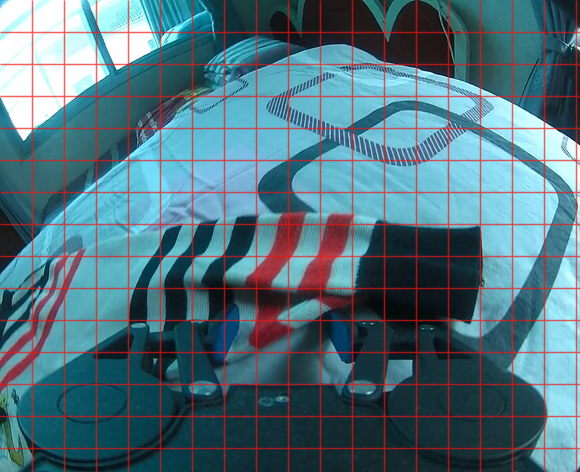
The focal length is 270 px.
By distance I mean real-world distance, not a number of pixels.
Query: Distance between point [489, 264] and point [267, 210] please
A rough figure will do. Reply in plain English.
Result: Around 7 inches, point to point.
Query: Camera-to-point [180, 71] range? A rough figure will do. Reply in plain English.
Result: I'd say 57 inches.
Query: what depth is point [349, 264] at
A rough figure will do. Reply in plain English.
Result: The depth is 6 inches.
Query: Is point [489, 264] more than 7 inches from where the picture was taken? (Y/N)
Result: N
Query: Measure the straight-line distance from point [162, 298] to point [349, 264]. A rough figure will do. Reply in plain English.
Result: About 5 inches.
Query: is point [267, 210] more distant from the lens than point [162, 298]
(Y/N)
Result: Y
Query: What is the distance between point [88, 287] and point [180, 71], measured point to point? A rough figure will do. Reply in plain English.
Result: Close to 72 inches.
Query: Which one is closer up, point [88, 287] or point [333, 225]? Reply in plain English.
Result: Point [333, 225] is closest.
